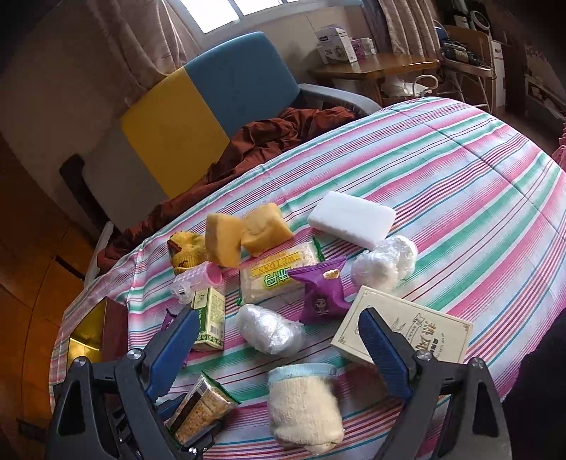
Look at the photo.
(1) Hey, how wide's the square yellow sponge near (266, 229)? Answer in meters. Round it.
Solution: 0.06 meters or so.
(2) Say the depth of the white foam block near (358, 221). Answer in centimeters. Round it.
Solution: The white foam block near (358, 221) sits about 24 centimeters away.
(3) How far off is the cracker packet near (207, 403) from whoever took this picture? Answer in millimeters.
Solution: Maybe 157 millimeters.
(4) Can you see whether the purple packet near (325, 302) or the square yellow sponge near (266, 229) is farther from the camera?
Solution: The square yellow sponge is the farther one.
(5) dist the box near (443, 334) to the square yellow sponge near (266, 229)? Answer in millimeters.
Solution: About 222 millimeters, straight-line.
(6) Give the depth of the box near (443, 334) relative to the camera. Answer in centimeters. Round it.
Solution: Somewhere near 11 centimeters.
